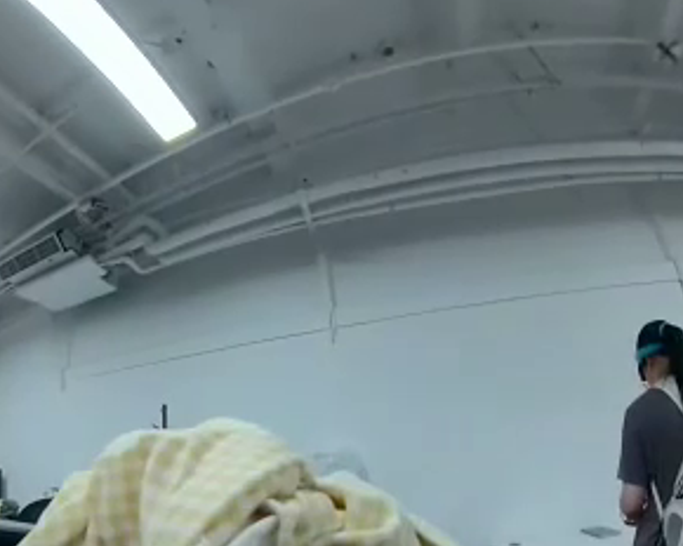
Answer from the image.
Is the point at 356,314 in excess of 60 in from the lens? Yep.
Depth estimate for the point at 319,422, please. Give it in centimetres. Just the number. 211.5
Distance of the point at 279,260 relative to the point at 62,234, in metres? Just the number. 1.648
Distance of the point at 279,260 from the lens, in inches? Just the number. 107.7
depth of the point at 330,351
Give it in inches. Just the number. 92.1
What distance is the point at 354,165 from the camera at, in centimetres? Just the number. 282.4
